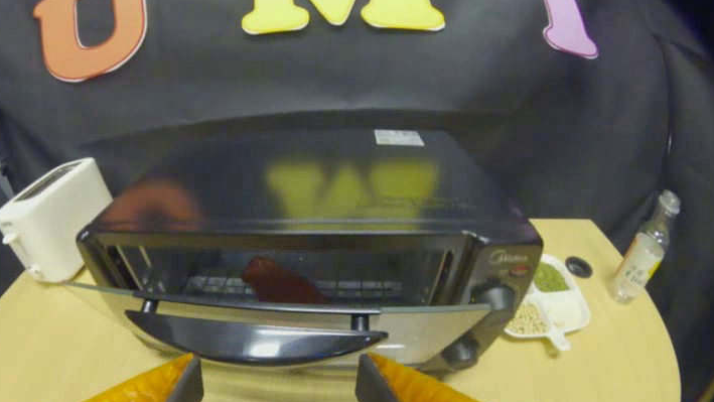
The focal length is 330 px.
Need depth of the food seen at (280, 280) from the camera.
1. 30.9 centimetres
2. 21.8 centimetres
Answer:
1. 30.9 centimetres
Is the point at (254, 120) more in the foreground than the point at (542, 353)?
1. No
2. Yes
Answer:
1. No
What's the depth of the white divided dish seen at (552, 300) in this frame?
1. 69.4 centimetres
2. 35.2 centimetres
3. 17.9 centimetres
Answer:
2. 35.2 centimetres
